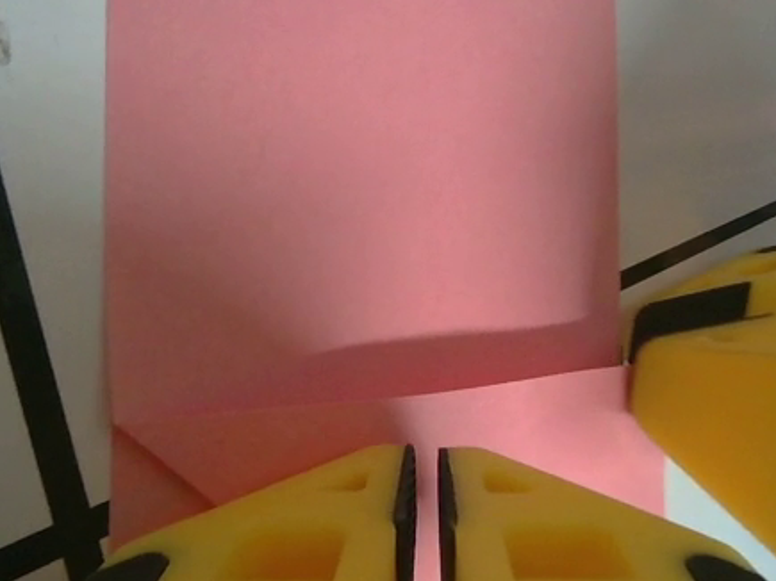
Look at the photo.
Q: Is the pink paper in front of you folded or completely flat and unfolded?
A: Folded
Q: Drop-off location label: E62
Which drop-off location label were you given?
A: E62
Q: How far laterally do the gripper fingers have to travel to be aligned with the paper at (352,111)? Measure in inches. Answer in JSON. Use signs: + is right.
A: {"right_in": -0.4}
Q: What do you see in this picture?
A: Pink paper lies on a pale surface with black lines, with your yellow gripper fingers at the bottom and another yellow object with a black strip at the right.
